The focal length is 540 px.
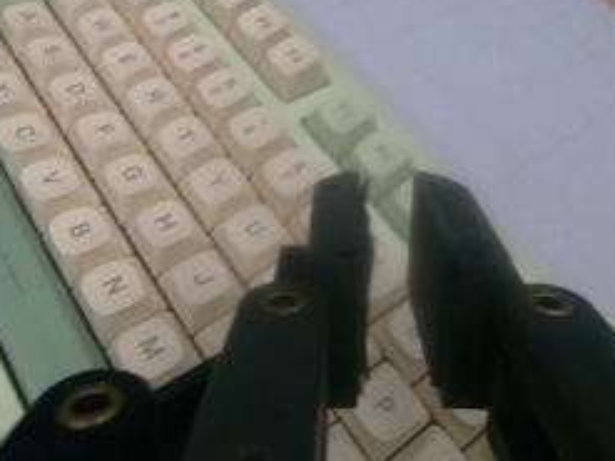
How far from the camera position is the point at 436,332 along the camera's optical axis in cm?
8.3

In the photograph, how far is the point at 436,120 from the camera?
0.228 m

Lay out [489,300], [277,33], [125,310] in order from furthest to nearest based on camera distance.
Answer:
[277,33], [125,310], [489,300]

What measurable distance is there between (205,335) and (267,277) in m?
0.021

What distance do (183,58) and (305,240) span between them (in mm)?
76

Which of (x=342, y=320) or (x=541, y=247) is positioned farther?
(x=541, y=247)

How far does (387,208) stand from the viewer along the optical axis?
0.158 metres

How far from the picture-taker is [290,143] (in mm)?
166

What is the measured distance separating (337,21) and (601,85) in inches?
5.36

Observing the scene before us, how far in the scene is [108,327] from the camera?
133 mm

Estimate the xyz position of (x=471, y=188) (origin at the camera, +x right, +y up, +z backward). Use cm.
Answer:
(6.6, 1.7, -21.1)

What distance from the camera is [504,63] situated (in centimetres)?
25.6

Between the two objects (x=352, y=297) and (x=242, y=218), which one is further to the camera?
(x=242, y=218)

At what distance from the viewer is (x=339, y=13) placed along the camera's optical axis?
0.257 meters

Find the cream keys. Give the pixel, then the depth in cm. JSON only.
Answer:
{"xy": [100, 140], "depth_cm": 15.9}

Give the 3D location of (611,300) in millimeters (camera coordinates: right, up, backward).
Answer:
(111, -26, -192)

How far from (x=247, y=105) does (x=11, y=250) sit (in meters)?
0.077

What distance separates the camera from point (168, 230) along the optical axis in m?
0.147
